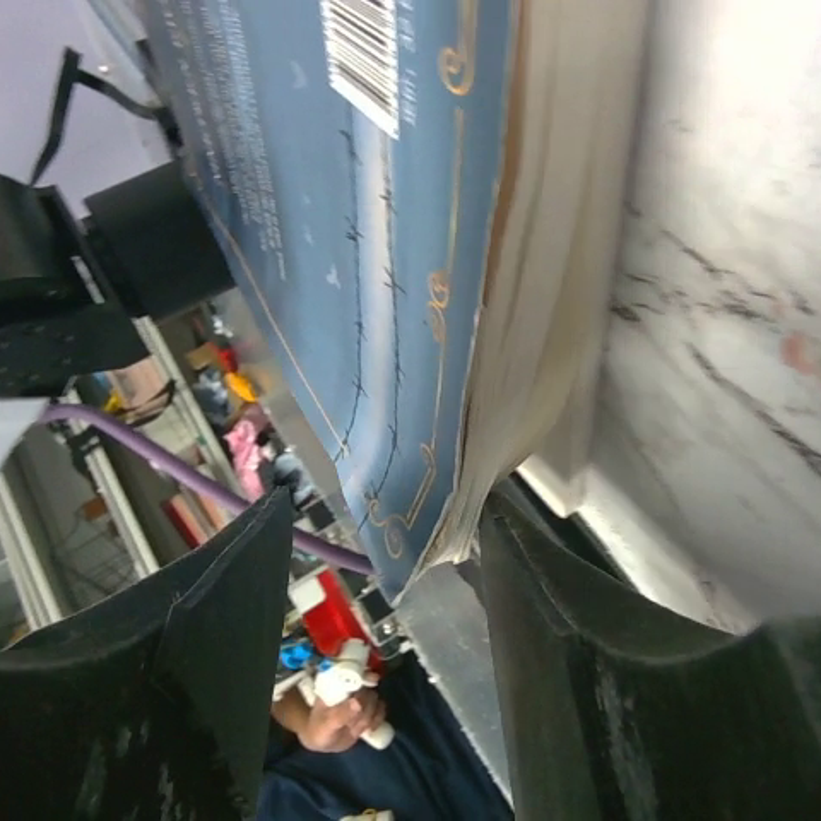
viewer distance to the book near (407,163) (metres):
0.10
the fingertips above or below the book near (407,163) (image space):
below
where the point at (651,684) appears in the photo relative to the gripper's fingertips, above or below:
below
